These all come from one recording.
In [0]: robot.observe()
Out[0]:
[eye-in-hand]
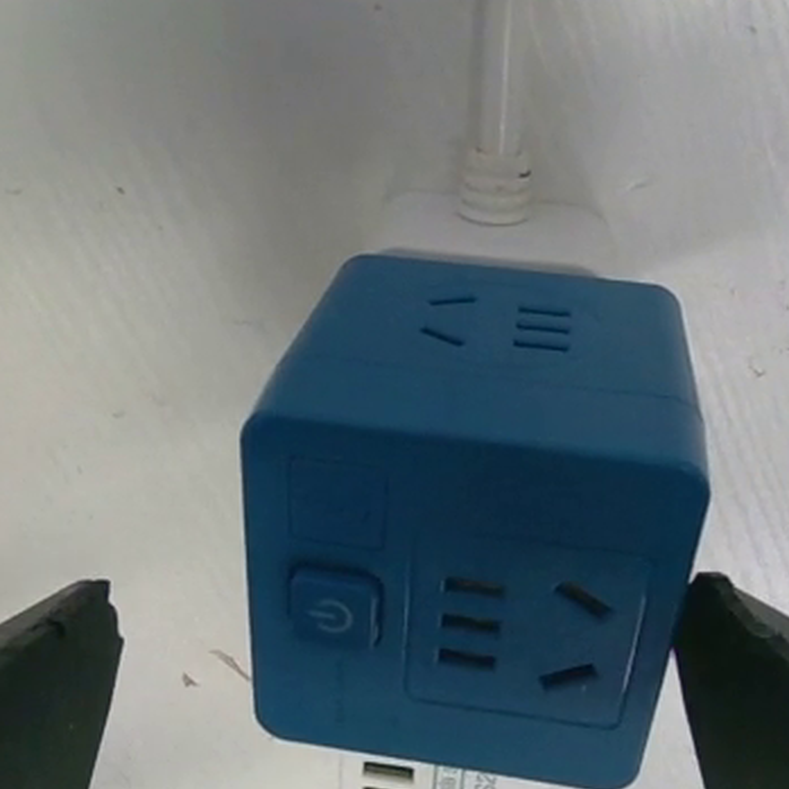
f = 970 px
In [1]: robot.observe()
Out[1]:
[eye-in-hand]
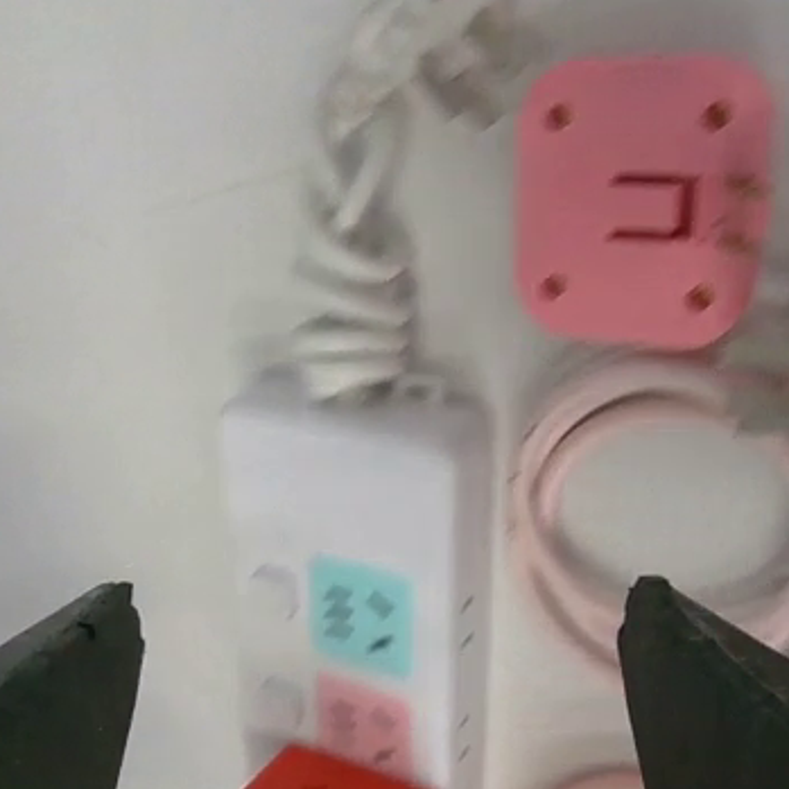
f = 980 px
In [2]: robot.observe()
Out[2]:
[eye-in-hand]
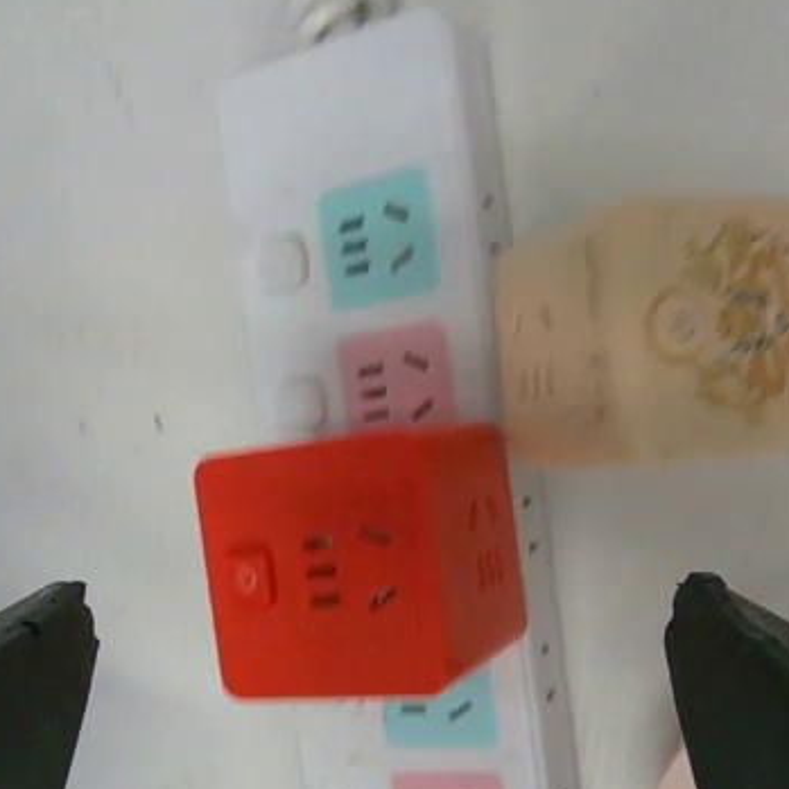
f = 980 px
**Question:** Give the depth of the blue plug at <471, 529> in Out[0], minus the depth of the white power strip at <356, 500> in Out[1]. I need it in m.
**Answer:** -0.147 m.

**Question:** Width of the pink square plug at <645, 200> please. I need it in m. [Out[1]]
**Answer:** 0.056 m.

